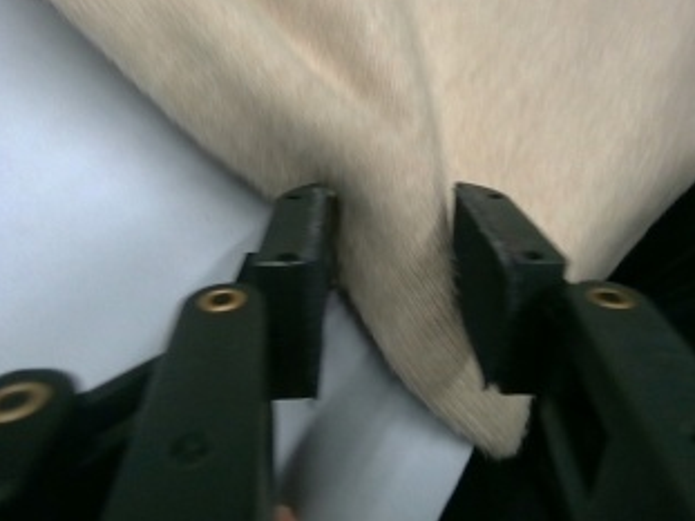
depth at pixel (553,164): 14 cm.
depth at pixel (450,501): 10 cm.
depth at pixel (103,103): 12 cm.
